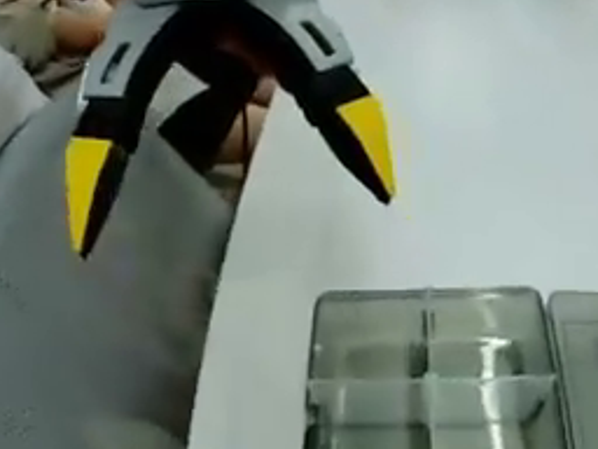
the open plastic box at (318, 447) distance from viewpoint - 8.1 in.
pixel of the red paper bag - Not visible.
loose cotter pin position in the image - Not found.
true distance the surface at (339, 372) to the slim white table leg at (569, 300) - Not found.
